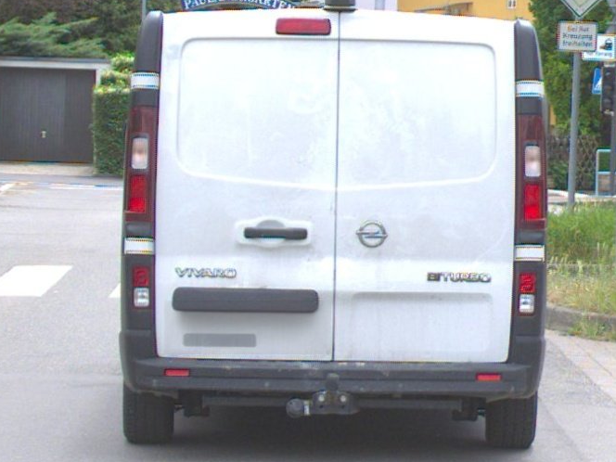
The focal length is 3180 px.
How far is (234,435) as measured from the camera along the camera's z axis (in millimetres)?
14715

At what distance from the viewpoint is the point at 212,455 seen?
1391cm

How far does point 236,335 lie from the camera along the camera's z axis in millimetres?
13252

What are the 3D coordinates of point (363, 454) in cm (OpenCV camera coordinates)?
(24, 98, 1411)

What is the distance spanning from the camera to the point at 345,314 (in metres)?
13.1

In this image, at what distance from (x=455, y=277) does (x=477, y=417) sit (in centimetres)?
58

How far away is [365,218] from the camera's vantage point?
1318 cm

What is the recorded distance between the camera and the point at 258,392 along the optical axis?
13.1 meters

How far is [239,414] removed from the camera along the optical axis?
1314cm

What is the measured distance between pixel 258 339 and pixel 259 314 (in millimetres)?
136

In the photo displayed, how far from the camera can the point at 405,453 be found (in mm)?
14153

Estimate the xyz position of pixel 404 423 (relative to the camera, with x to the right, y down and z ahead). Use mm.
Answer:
(459, 918, 15295)

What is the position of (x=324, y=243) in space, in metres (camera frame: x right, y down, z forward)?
(0.07, 0.05, 12.99)

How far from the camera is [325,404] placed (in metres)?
13.1
